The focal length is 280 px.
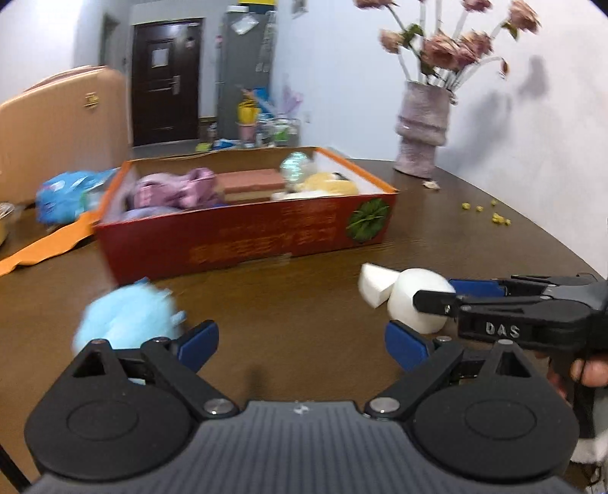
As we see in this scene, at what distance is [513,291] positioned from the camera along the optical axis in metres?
0.195

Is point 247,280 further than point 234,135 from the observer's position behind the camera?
No

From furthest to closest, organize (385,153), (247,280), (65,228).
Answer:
(385,153) → (65,228) → (247,280)

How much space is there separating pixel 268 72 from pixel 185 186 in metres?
2.814

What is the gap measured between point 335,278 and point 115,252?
21.6 centimetres

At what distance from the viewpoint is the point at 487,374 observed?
2.60 inches

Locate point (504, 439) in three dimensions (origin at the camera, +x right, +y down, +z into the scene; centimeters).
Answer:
(4.2, 3.9, 3.9)

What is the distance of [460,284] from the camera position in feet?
0.752

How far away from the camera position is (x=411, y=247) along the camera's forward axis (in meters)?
0.355

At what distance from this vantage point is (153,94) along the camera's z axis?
344.8 cm

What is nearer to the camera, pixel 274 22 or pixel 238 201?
pixel 238 201

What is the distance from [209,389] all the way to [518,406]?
0.261 feet

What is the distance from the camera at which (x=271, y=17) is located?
7.014 feet

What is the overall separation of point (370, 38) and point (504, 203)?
0.999 meters

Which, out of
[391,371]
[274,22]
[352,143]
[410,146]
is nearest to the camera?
[391,371]

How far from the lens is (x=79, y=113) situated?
333 millimetres

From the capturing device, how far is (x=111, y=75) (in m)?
0.338

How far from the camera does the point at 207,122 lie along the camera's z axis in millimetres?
3993

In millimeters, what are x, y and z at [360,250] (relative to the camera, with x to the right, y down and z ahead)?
(68, -5, 337)

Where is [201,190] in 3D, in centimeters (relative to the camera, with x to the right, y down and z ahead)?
(-13.3, -8.3, 34.6)

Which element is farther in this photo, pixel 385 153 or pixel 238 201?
pixel 385 153

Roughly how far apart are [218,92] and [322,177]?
2786 mm

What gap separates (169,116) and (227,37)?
2082 mm
